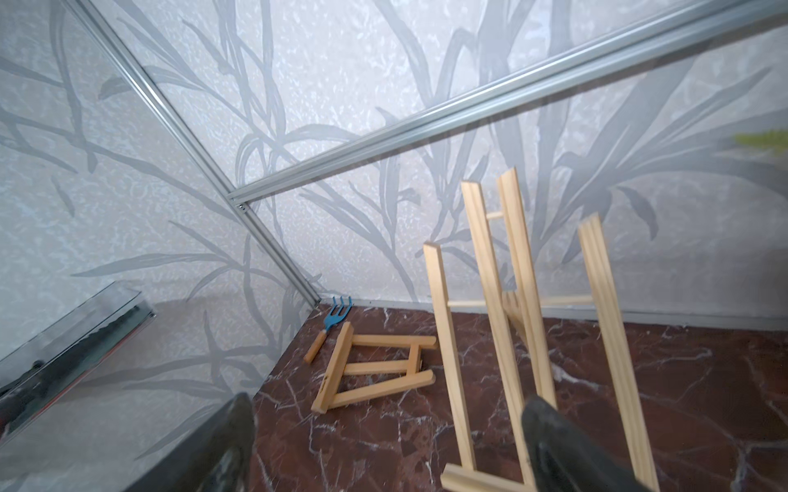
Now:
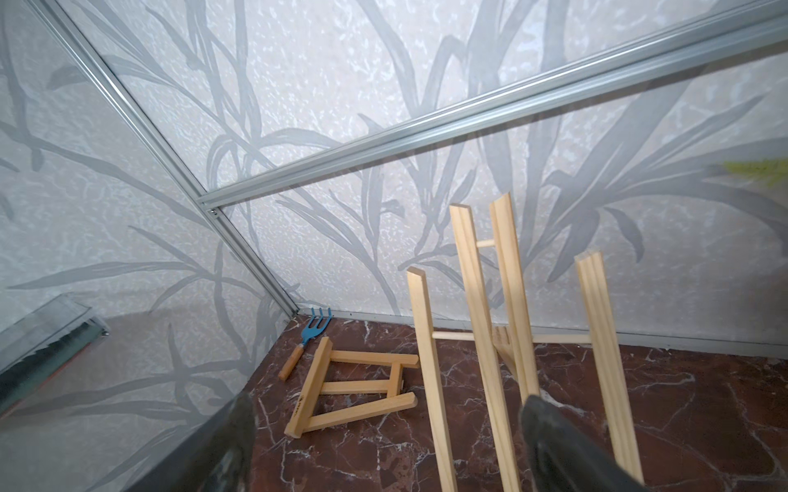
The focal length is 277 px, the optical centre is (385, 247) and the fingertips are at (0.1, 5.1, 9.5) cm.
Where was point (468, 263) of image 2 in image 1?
[479, 234]
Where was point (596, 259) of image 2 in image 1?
[595, 223]
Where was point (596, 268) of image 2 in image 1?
[593, 230]
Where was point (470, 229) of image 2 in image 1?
[480, 203]
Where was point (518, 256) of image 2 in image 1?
[525, 227]
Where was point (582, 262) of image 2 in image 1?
[583, 227]
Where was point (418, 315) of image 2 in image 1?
[434, 287]
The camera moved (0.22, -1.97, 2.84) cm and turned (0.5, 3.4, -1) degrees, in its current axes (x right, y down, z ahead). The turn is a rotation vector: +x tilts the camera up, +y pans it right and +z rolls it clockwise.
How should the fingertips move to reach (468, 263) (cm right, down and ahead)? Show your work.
In image 1: (479, 234)
Lens distortion: small, but non-square pixels can throw off triangulation
Estimated depth ≈ 22.8 cm
Right of the camera = (x - centre x) × depth / focal length = (468 - 385) × 22.8 / 277 = 6.8 cm
Down from the camera = (y - centre y) × depth / focal length = (263 - 247) × 22.8 / 277 = 1.3 cm
Offset = (right, down, depth) - fingertips = (6.8, 1.3, 22.8) - (0.1, 5.1, 9.5) = (6.7, -3.8, 13.3) cm
If I closed now, would that point be between the fingertips? no
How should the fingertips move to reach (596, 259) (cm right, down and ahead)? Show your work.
In image 1: (595, 223)
Lens distortion: small
With the camera's turn undone = (595, 223) rotated by (-0.5, -3.4, 1) degrees = (570, 230)
Shift in y = 230 - 259 = -29 px
Pixels from centre = 230 - 247 = -17 px
Depth = (focal length × move down - pixels from centre × move ahead) / shift = (277 × (-1.97) - (-17) × 2.84) / (-29) = (-545.69 - (-48.28)) / (-29) = -497.41 / (-29) = 17.2 cm
Right of the camera = (x - centre x) × depth / focal length = (596 - 385) × 17.2 / 277 = 13.1 cm
Down from the camera = (y - centre y) × depth / focal length = (259 - 247) × 17.2 / 277 = 0.7 cm
Offset = (right, down, depth) - fingertips = (13.1, 0.7, 17.2) - (0.1, 5.1, 9.5) = (13.0, -4.4, 7.7) cm
If I closed now, would that point be between the fingertips? no
